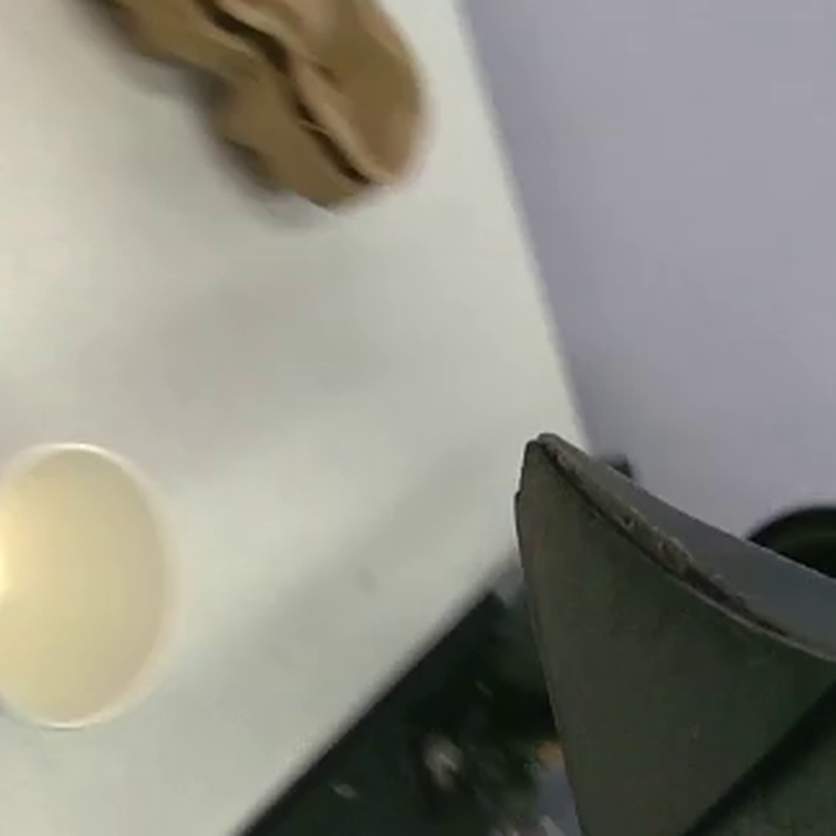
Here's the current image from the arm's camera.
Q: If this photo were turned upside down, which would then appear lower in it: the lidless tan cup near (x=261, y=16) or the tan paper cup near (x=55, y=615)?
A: the lidless tan cup
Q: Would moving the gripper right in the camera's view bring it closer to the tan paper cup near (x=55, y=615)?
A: no
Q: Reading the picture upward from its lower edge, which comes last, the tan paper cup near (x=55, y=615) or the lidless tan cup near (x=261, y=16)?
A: the lidless tan cup
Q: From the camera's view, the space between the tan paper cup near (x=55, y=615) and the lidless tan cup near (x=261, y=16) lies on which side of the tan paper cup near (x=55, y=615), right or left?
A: right
